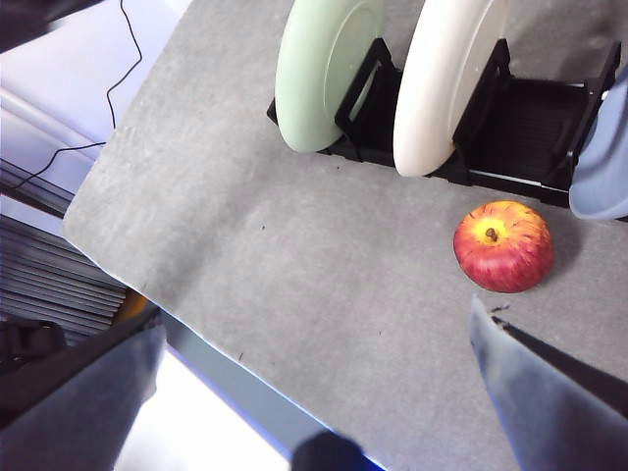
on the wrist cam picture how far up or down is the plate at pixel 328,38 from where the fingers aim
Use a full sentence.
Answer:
The up/down move of the end effector in its own frame that lines it up with the plate at pixel 328,38 is 3.6 inches up.
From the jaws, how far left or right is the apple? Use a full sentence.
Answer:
Measured left/right from the fingertips, the apple sits 5.4 inches to the right.
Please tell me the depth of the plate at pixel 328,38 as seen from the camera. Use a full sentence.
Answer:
The depth at the plate at pixel 328,38 is 15.6 inches.
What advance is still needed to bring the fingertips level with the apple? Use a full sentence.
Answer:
Along the tool axis, the apple sits beyond the tool tip by 7.8 inches.
